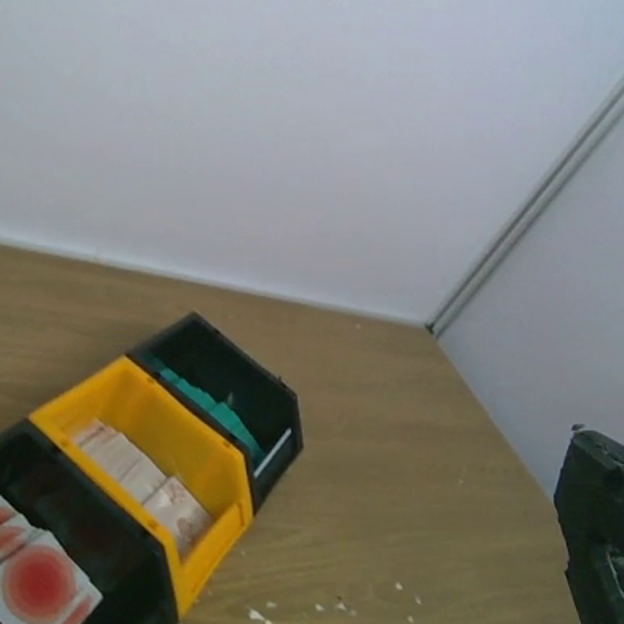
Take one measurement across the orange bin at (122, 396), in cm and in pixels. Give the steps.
True size ≈ 18.1 cm
Opposite edges: (91, 378), (225, 553)
Size in pixels = √((225 - 91)² + (553 - 378)²) = 220 px
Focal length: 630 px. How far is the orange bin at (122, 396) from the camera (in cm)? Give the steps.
Depth = focal length · true size / size in pixels = 630 · 18.1 / 220 = 51.8 cm
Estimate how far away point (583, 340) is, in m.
0.91
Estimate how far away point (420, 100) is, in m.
0.82
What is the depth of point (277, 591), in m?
0.54
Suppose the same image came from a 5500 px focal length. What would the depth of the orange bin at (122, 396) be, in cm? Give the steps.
Depth = focal length · true size / size in pixels = 5500 · 18.1 / 220 = 452.5 cm
